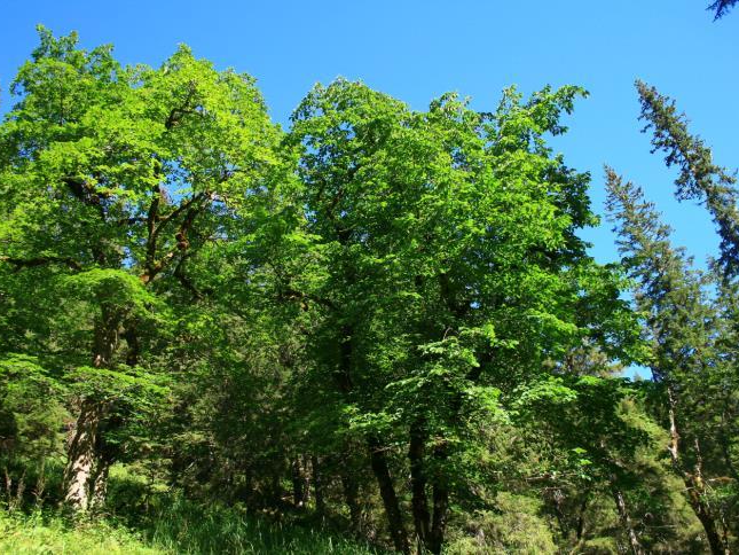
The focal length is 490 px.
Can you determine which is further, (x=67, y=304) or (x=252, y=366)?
(x=252, y=366)

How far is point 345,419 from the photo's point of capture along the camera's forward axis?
37.4 ft

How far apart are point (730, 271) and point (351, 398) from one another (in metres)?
21.9

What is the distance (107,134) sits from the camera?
1106 cm

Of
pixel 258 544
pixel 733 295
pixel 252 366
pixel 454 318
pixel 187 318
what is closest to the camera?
pixel 258 544

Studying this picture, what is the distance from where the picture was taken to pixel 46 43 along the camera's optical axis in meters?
12.9

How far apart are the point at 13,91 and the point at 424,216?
36.5ft

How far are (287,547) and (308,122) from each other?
34.1ft

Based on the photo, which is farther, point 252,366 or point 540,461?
point 252,366

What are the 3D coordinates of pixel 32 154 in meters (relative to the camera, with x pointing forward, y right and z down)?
(12.57, -8.60, -3.15)

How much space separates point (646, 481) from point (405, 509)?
19.5 m

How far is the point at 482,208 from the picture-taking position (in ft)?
35.1

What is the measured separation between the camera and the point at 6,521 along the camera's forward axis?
7.85 m

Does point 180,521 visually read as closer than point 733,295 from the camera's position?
Yes

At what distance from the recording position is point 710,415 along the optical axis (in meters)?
25.2

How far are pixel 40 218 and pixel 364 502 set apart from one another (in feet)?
50.4

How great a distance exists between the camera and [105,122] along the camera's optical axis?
1099 cm

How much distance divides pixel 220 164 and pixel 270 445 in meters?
11.7

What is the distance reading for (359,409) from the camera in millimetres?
11461

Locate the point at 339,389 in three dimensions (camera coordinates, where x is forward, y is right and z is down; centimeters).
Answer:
(1384, -84, 313)

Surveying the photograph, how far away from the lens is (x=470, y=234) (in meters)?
10.4

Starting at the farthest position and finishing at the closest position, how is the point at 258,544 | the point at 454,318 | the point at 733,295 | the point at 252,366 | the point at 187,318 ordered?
the point at 733,295 → the point at 252,366 → the point at 187,318 → the point at 454,318 → the point at 258,544

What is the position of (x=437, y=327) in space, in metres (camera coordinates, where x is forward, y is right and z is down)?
(11.73, 1.61, 1.18)
